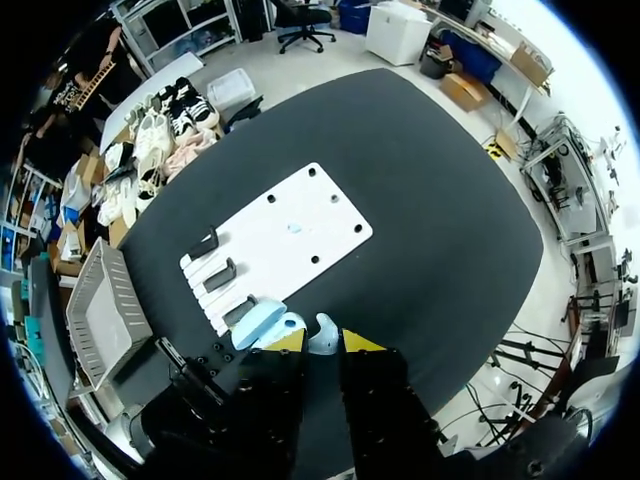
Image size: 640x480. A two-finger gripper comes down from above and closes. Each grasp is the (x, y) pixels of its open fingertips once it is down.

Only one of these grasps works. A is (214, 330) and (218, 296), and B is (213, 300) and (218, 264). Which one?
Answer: B

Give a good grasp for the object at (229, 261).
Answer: [[218, 266], [233, 289]]

